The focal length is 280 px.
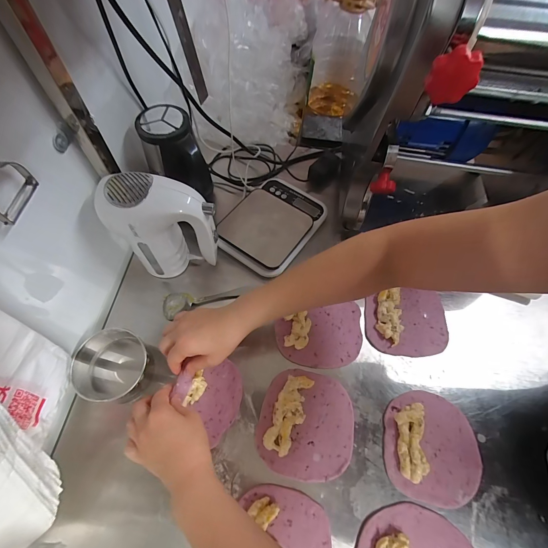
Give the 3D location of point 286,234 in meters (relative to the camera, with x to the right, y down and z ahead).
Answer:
(0.021, -0.071, 0.512)

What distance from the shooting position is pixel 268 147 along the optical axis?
66.4 cm

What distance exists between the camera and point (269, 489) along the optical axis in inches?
14.20

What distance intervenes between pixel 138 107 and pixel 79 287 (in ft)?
1.072

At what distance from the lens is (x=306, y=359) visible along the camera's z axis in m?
0.442

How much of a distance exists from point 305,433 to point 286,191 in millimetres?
438

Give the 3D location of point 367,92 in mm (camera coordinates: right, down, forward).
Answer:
(118, -232, 374)

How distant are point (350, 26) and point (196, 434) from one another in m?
0.940

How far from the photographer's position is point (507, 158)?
0.573 metres

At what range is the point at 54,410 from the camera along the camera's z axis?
340mm

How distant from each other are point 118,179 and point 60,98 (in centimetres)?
9.2

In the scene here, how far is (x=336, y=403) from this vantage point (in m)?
0.414

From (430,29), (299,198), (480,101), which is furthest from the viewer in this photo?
(299,198)

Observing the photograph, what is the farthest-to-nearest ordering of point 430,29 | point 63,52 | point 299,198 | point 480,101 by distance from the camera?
point 299,198
point 480,101
point 63,52
point 430,29

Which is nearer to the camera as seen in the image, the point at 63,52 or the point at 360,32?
the point at 63,52

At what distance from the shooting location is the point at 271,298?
34.7cm

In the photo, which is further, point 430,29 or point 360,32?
point 360,32

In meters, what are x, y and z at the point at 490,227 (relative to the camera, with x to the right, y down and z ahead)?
(0.182, -0.039, 0.244)

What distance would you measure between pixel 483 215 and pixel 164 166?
43.5 centimetres

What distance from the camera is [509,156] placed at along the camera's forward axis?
56.5 centimetres

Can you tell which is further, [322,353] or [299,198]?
[299,198]

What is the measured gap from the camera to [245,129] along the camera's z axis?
617 mm

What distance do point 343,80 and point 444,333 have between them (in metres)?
0.719
